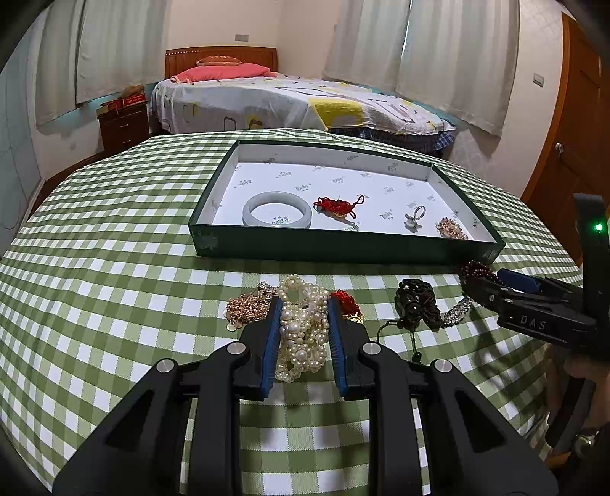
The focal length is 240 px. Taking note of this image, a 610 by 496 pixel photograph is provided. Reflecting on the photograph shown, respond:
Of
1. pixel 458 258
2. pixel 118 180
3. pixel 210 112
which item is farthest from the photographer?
pixel 210 112

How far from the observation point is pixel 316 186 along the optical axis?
29.3 cm

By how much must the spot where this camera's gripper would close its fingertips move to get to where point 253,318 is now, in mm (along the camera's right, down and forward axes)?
(-34, 12, 16)

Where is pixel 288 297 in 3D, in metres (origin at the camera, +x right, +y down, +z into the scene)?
(-0.009, 0.028, 0.125)

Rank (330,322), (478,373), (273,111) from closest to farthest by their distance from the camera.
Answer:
(330,322) → (478,373) → (273,111)

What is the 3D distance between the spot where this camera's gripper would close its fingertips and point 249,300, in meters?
0.046

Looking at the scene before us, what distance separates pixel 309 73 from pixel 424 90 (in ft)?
4.274

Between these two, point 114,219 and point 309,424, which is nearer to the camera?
point 309,424

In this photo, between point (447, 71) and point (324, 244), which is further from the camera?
point (447, 71)

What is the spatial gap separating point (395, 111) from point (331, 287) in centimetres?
112.0

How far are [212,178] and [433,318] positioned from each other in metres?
0.237

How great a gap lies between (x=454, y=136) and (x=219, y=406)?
6.296 ft

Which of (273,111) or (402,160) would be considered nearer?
(402,160)

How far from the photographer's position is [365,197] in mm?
286

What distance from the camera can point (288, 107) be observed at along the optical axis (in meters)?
0.563

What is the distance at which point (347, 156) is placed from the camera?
1.106ft

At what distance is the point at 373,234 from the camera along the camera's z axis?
175 mm

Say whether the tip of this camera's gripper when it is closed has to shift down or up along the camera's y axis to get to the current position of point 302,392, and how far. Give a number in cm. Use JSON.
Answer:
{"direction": "down", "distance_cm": 5.0}

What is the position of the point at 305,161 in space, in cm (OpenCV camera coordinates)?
(0.0, -12.6, 33.7)

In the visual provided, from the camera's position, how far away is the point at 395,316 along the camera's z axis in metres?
0.163

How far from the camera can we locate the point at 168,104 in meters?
1.250

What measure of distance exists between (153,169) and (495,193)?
2.403 feet

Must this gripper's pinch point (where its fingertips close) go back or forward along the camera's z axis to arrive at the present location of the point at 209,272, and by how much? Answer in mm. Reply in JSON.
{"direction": "forward", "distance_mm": 44}

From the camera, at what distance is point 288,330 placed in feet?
0.349

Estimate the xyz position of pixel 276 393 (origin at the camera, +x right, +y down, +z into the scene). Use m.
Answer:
(-0.017, 0.084, 0.115)

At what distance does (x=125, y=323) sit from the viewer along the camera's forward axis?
0.415ft

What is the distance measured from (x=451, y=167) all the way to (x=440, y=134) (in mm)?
939
